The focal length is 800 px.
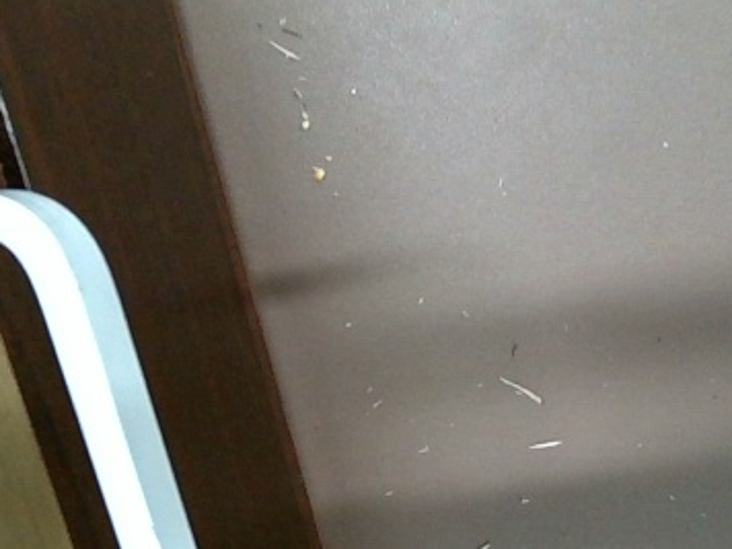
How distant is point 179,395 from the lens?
222 millimetres

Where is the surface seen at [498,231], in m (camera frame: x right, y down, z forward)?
(0.046, -0.014, 0.273)

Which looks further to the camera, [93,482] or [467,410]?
[467,410]

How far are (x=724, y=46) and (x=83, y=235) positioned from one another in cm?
20.6

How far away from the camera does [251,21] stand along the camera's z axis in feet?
0.923

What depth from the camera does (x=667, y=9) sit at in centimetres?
25.2

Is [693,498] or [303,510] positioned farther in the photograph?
[303,510]

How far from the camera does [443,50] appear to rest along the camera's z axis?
0.269 metres

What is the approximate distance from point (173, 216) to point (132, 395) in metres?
0.117

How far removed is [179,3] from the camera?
0.286 m

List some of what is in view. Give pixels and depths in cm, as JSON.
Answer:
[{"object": "white loop handle", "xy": [118, 484], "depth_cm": 13.3}]

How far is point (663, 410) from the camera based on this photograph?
0.269m

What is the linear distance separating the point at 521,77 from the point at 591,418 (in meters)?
0.119

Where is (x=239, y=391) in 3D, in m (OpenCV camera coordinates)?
(-0.041, 0.039, 0.262)

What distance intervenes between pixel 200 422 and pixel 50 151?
0.084 m

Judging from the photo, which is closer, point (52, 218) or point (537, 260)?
point (52, 218)

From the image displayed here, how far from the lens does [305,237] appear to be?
288mm

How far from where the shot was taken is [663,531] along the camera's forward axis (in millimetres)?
275
